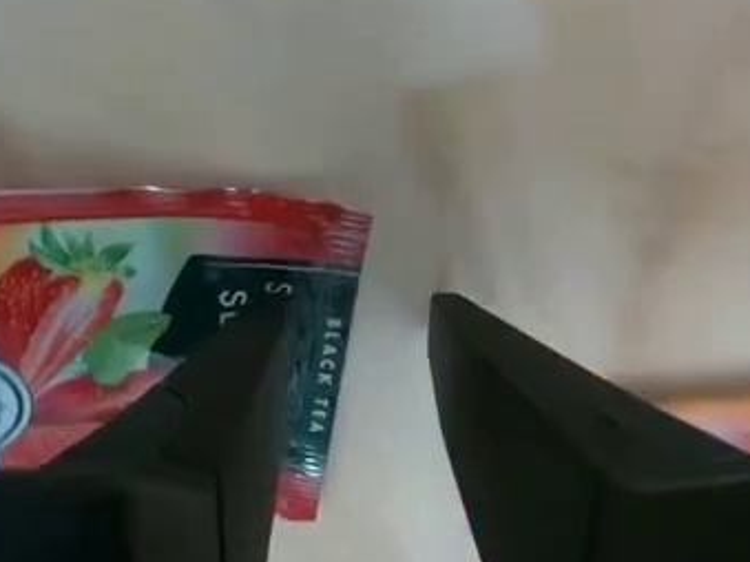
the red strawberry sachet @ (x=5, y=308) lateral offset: left 47 mm
